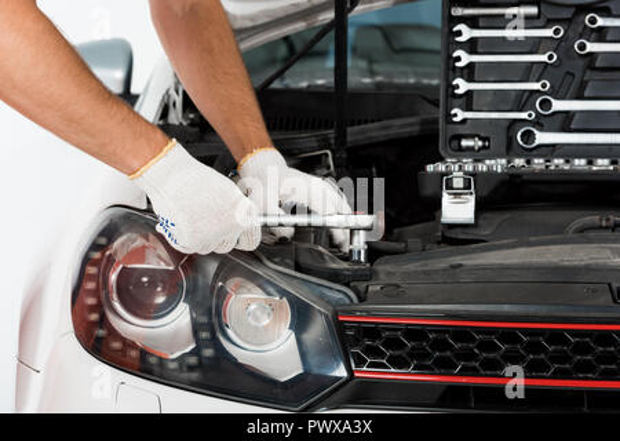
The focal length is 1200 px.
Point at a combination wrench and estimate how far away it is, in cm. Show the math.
Position in the image: (504, 33)
Edges: (453, 32), (562, 33)
Apparent size = sqrt((562 - 453)**2 + (33 - 32)**2) = 109 px
Actual size ~ 18.3 cm
Depth = focal length * actual size / apparent size = 1200 * 18.3 / 109 = 201.5 cm
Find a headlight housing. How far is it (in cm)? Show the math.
Position in the image: (204, 319)
Edges: (80, 274), (345, 365)
Apparent size = sqrt((345 - 80)**2 + (365 - 274)**2) = 280 px
Actual size ~ 40.3 cm
Depth = focal length * actual size / apparent size = 1200 * 40.3 / 280 = 172.7 cm
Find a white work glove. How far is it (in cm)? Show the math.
Position in the image: (197, 204)
Edges: (145, 166), (254, 248)
Apparent size = sqrt((254 - 145)**2 + (248 - 166)**2) = 136 px
Actual size ~ 20.2 cm
Depth = focal length * actual size / apparent size = 1200 * 20.2 / 136 = 178.2 cm
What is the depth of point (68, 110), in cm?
171.1
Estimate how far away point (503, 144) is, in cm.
205.1
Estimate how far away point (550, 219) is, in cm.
206.6
